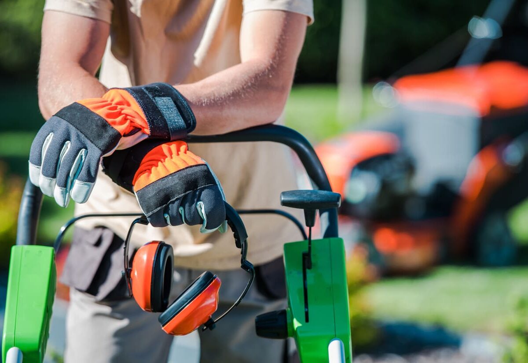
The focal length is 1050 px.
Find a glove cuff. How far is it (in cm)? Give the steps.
Position in the image: (164, 110)
Opposite edges: (138, 85), (188, 133)
Apparent size = √((188 - 138)² + (133 - 85)²) = 69 px
Real size ≈ 9.6 cm
Depth = focal length × real size / apparent size = 1050 × 9.6 / 69 = 146.1 cm
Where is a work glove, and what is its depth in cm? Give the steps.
Position in the image: (102, 135)
Opposite edges: (29, 173), (181, 95)
Apparent size = √((181 - 29)² + (173 - 95)²) = 171 px
Real size ≈ 22.9 cm
Depth = focal length × real size / apparent size = 1050 × 22.9 / 171 = 140.6 cm
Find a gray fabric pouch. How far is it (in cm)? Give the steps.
Position in the image: (96, 264)
Opposite edges: (85, 229), (107, 299)
Apparent size = √((107 - 85)² + (299 - 229)²) = 73 px
Real size ≈ 12.6 cm
Depth = focal length × real size / apparent size = 1050 × 12.6 / 73 = 181.2 cm
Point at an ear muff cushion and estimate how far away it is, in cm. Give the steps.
Position in the image: (161, 277)
Opposite edges: (158, 312), (165, 243)
Apparent size = √((165 - 158)² + (312 - 243)²) = 69 px
Real size ≈ 9.6 cm
Depth = focal length × real size / apparent size = 1050 × 9.6 / 69 = 146.1 cm
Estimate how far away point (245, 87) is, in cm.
156.3
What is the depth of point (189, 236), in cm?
178.5
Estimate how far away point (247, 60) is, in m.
1.623
